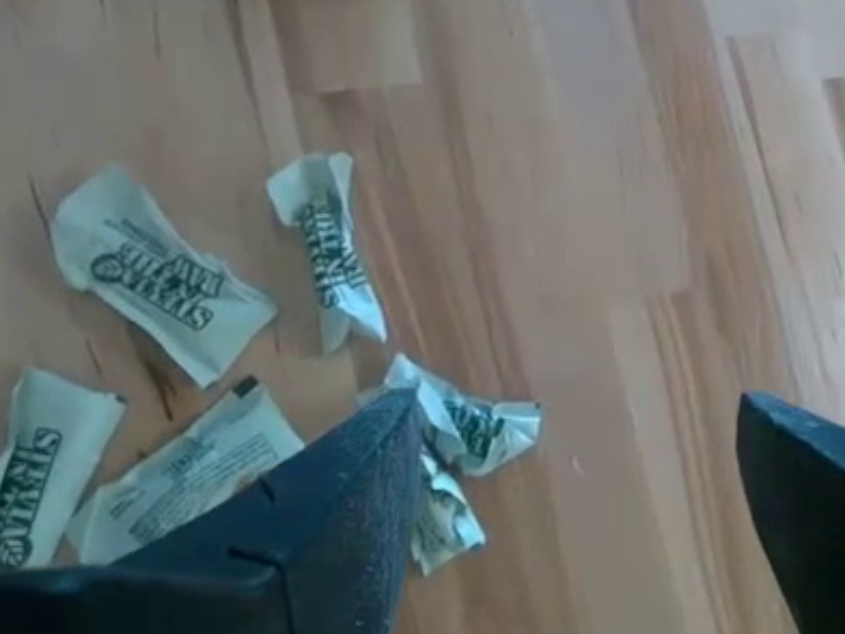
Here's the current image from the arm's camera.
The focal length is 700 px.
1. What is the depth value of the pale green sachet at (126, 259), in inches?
The camera is separated from the pale green sachet at (126, 259) by 7.4 inches.
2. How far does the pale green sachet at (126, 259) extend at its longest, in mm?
Measured along its longest side, the pale green sachet at (126, 259) is about 60 millimetres.
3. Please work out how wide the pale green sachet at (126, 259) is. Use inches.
To fit around the pale green sachet at (126, 259), the fingers should spread 1.0 inches.
